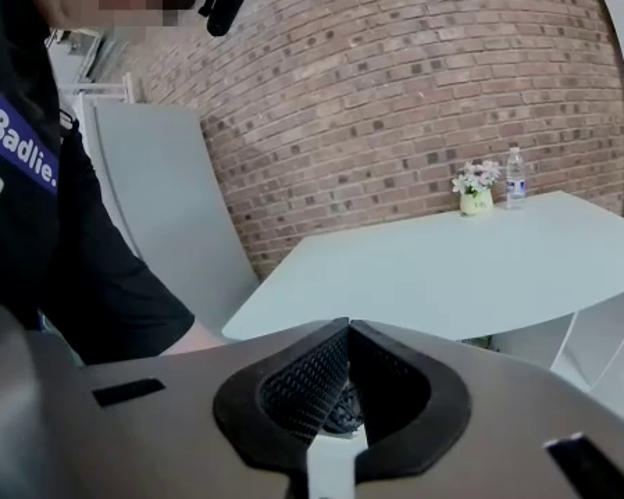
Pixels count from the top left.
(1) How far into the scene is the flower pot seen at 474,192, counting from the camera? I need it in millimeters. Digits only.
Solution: 572
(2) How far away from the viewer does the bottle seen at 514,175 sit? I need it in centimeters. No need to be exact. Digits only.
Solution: 48
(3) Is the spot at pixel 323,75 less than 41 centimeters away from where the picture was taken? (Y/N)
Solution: N.
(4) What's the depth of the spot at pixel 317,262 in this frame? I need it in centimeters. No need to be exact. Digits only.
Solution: 75
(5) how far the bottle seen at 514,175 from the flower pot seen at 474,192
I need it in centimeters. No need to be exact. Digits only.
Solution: 16
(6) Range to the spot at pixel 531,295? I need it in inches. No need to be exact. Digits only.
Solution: 11
